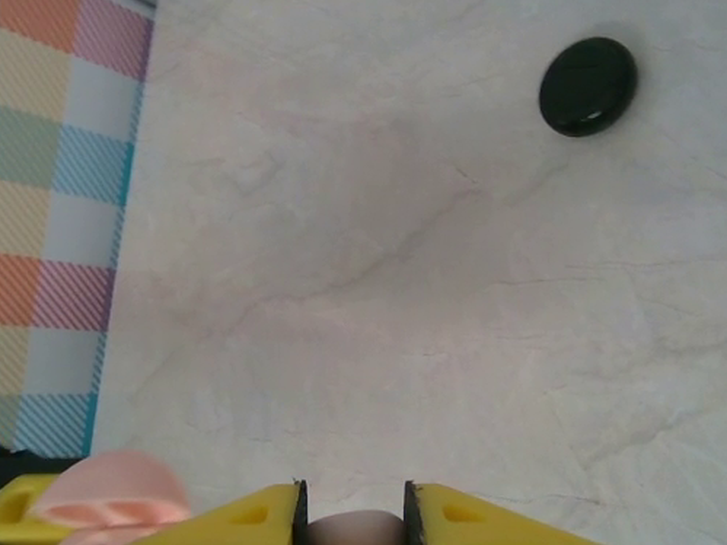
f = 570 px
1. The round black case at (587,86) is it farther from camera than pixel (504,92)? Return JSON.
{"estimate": false}
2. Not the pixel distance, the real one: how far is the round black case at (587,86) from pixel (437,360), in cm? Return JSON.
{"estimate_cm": 17.3}
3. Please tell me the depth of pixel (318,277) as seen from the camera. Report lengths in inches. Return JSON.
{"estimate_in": 17.5}
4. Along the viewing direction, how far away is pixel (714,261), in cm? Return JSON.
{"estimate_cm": 25.8}
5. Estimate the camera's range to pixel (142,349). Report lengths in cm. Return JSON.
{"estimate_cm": 64.2}
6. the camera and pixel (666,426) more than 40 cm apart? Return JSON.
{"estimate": false}
